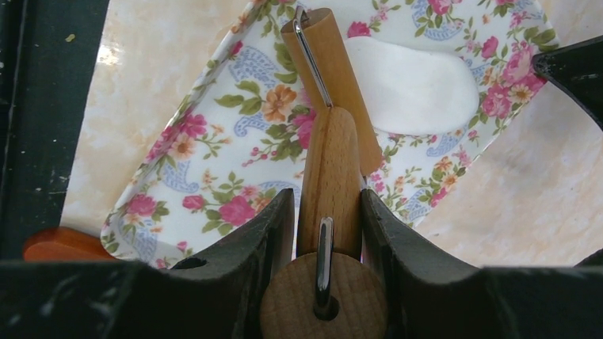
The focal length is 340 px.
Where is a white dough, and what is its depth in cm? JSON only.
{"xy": [418, 87], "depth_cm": 24.6}
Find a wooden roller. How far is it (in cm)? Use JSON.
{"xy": [320, 32], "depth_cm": 16.5}
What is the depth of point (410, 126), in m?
0.26
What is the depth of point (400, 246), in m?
0.09
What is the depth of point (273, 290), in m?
0.08
